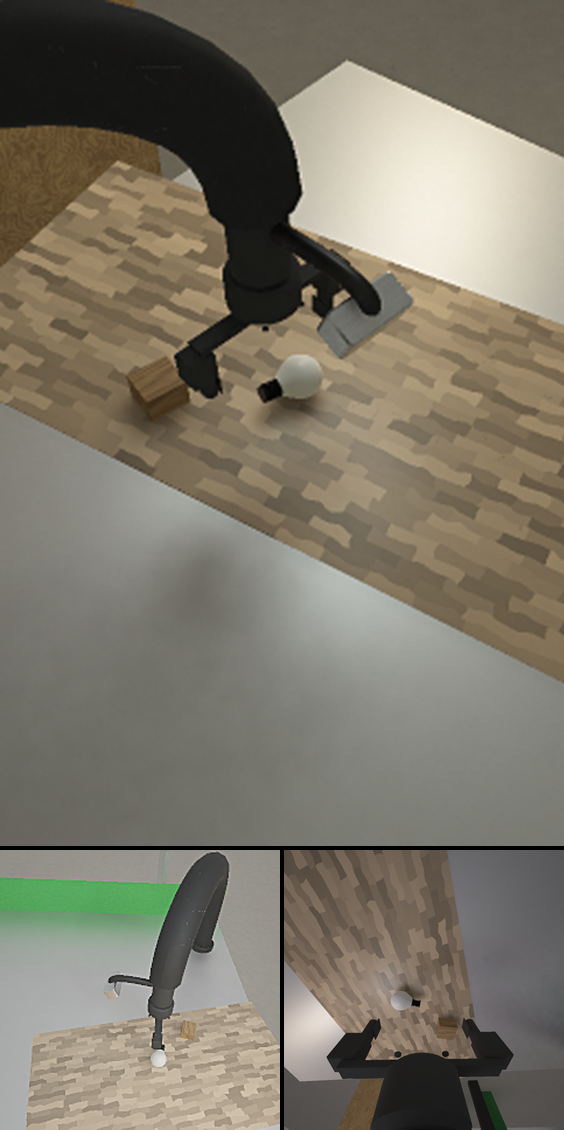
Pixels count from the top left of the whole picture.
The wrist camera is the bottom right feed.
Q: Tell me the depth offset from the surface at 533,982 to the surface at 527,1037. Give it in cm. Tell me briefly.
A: Estimated 6.1 centimeters.
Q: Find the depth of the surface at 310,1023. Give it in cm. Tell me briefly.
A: Its depth is about 27.2 centimeters.
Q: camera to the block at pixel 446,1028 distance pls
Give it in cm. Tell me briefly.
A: I'd say 23.2 centimeters.
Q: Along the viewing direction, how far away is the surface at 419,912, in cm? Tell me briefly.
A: The surface at 419,912 sits about 17.0 centimeters away.
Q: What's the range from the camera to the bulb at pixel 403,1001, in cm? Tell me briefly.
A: It's roughly 19.8 centimeters from the lens.
